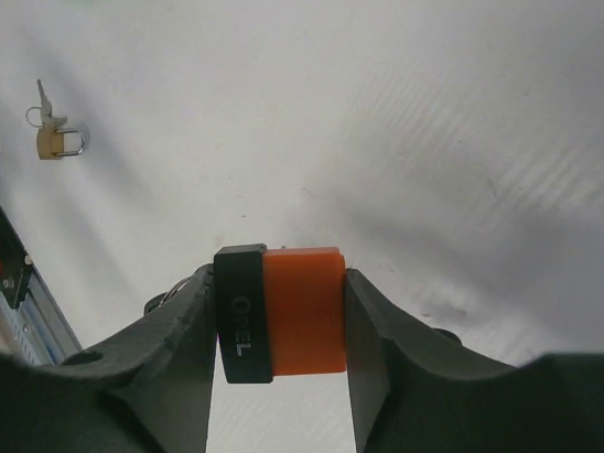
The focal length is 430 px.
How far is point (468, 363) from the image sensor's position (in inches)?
2.76

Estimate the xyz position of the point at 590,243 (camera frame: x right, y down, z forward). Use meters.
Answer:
(0.105, 0.006, 0.159)

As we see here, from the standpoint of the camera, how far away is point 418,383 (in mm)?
64

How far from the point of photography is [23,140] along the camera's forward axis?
44.2cm

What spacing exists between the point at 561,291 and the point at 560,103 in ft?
0.232

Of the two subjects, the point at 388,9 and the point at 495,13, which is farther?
the point at 388,9

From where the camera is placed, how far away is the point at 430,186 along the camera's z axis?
19.2cm

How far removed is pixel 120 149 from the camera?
1.093 feet

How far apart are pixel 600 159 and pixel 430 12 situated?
0.091 metres

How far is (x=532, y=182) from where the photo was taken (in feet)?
0.552

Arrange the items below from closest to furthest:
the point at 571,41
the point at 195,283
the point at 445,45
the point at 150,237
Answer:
the point at 195,283, the point at 571,41, the point at 445,45, the point at 150,237

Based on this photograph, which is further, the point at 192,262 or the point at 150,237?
the point at 150,237

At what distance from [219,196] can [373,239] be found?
0.109 meters

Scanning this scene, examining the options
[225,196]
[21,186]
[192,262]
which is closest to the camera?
[225,196]

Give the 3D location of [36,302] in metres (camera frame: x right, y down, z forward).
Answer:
(-0.289, 0.083, 0.454)

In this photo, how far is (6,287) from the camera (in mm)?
481

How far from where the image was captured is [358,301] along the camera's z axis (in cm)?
11.3

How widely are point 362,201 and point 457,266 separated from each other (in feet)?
0.178

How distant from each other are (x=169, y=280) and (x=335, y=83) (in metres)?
0.184

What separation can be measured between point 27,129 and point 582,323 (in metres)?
0.497

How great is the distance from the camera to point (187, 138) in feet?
0.934

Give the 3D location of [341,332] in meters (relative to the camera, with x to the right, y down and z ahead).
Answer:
(0.012, 0.034, 0.137)

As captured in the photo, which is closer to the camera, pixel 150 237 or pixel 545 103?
pixel 545 103
